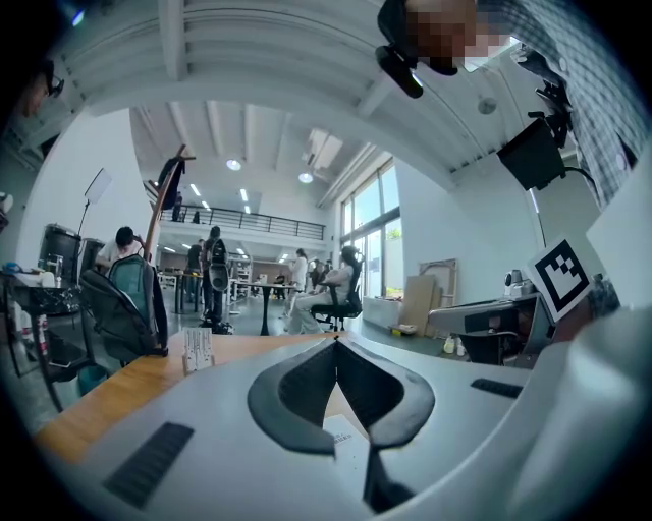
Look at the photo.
From the lens, the surface at 314,205 is about 6.62 meters away.
The estimated distance from the surface at 304,304 to the surface at 349,228 is 4.42 meters.
Relative to the camera, the surface at 219,192 sits at a depth of 5.00 meters.
The range from the camera to the surface at 349,228 is 5.61 meters.
The depth of the surface at 200,173 is 4.49 meters.
The distance between the lens and the surface at 323,154 is 4.50 meters.
The straight-line distance between the surface at 314,205 and the surface at 323,154 is 2.42 meters.
The z-distance from the camera to the surface at 302,185 is 6.30 meters.
